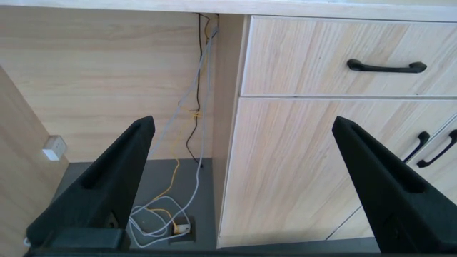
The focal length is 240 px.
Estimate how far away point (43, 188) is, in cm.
104.5
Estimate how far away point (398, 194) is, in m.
0.080
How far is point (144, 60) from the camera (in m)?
0.868
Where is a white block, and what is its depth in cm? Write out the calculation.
Position in the image: (54, 148)
Endpoints: (49, 158), (60, 137)
Span in the image = sqrt((60 - 49)**2 + (158 - 137)**2) = 24 px
Physical span ~ 10.4 cm
Distance = focal length * physical span / span in the image = 240 * 10.4 / 24 = 104.0 cm
